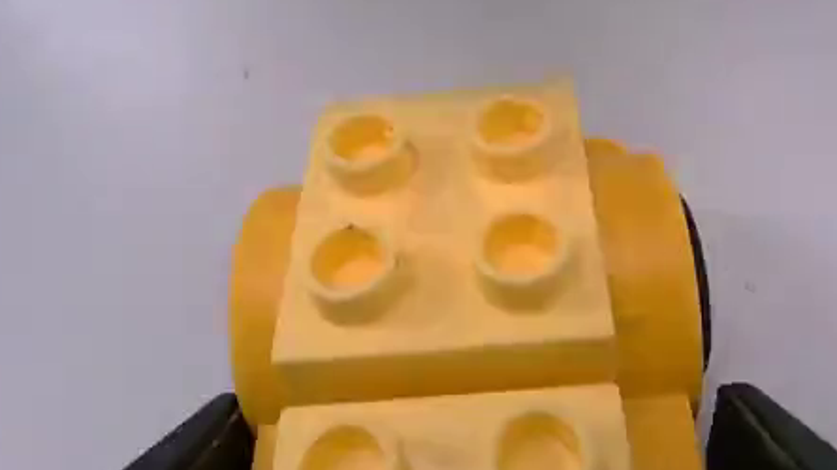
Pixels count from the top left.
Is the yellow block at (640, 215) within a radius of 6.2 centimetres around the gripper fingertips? Yes
